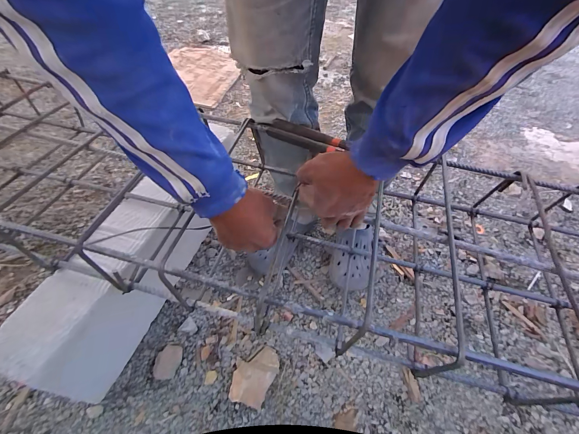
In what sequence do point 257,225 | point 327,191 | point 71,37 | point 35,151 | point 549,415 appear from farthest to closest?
1. point 35,151
2. point 549,415
3. point 257,225
4. point 327,191
5. point 71,37

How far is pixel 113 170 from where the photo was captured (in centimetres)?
90.6

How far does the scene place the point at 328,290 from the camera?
668 mm

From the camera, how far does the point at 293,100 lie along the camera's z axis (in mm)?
477

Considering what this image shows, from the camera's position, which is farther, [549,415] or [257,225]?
[549,415]

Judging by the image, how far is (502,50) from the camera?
19.1cm

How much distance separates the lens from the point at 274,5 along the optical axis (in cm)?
38.2

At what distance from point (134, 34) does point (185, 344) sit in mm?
533

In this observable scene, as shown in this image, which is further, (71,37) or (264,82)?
(264,82)

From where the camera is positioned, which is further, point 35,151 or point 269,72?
point 35,151

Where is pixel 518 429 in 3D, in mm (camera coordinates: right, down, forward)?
(424, 395, 524)

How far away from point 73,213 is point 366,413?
0.86m

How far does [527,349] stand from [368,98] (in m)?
0.64

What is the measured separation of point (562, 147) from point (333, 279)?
1.14 metres

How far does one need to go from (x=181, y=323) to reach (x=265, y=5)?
591mm

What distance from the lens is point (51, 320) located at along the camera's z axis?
1.307 ft

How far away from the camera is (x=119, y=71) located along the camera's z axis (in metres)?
0.21

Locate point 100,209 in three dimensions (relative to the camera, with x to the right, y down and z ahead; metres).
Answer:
(-0.539, -0.022, 0.809)

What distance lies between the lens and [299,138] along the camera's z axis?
49.0cm

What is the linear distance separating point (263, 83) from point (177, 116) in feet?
0.78

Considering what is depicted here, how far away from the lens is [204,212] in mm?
310

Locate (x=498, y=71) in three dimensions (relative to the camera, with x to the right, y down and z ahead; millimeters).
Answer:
(150, -104, 202)

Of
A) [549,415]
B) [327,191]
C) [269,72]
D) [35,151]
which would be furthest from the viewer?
[35,151]
